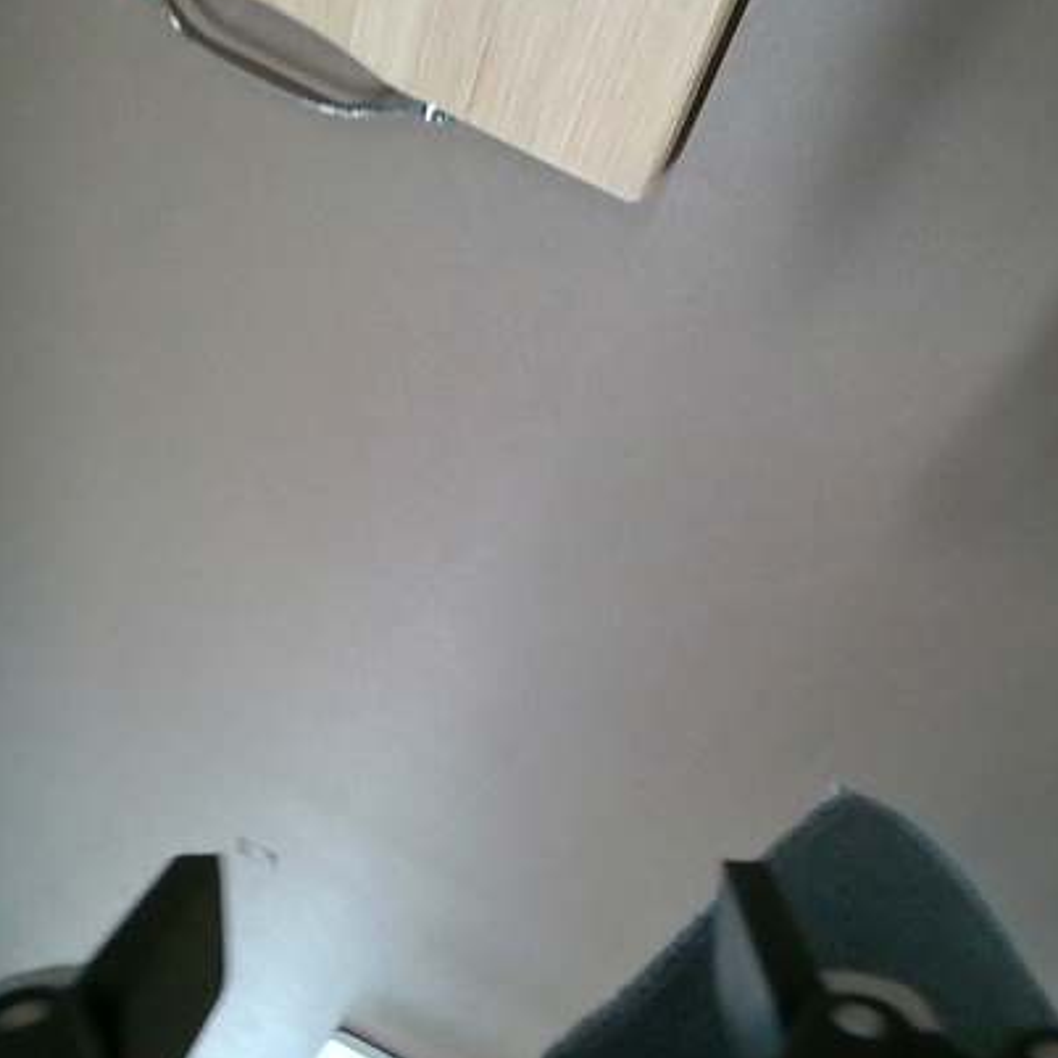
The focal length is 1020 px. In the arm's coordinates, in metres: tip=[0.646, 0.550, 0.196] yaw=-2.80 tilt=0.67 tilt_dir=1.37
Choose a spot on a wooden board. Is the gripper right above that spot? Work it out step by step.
Wooden board: at (554, 14)
Spot straight below the gripper: (747, 336)
Gap right in the image ~ -0.057 m
Gap up in the image ~ 0.089 m
Image right, in the arm's axes = (cos(yaw), sin(yaw)) = (cos(-2.80), sin(-2.80)) = (-0.942, -0.335)
Image up, in the arm's axes = (-sin(yaw), cos(yaw)) = (0.335, -0.942)
Move = gap right * image right + gap up * image up = -0.057 * (-0.942, -0.335) + 0.089 * (0.335, -0.942) = (0.084, -0.065) m
Goal = tip + move = (0.646, 0.550) + (0.084, -0.065) = (0.730, 0.485) m
Distance to move = sqrt(0.084**2 + (-0.065)**2) = 0.106 m
Lined up (within 0.02 m)? 0.106 >= 0.02, so no
